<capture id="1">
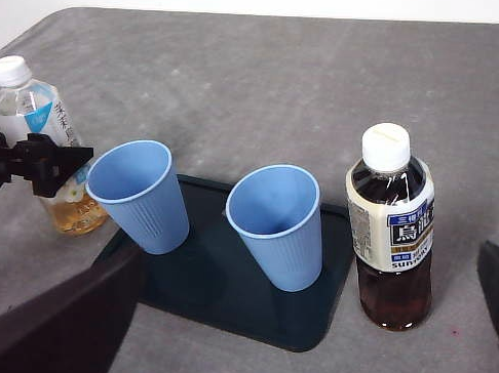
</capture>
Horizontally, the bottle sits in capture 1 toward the right.
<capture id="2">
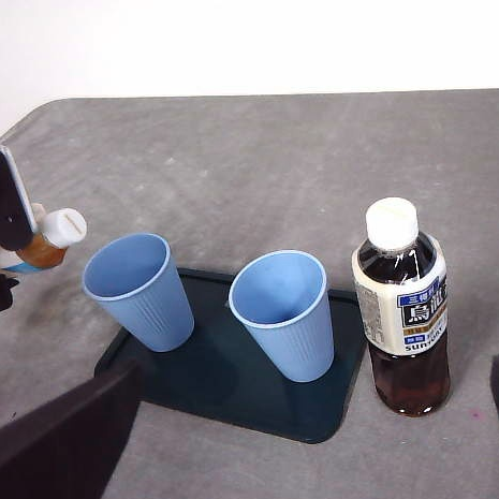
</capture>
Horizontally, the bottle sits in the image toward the right.
